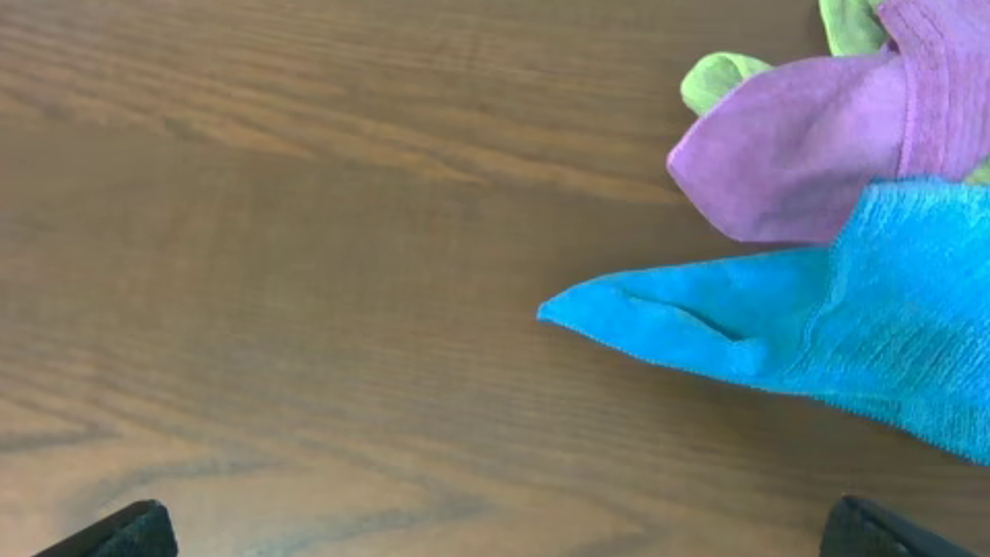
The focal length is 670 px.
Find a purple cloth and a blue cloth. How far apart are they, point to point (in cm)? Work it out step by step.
Purple cloth: at (836, 122), depth ≈ 34.5 cm
Blue cloth: at (960, 322), depth ≈ 33.5 cm
Gap in the image plane ≈ 11.8 cm
Depth gap = 34.5 − 33.5 = 1.0 cm
Total distance = √(gap in the image plane² + depth gap²) = √(11.8² + 1.0²) = 11.8 cm
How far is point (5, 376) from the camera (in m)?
0.353
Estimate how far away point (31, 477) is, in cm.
33.3
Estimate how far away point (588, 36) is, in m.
0.438
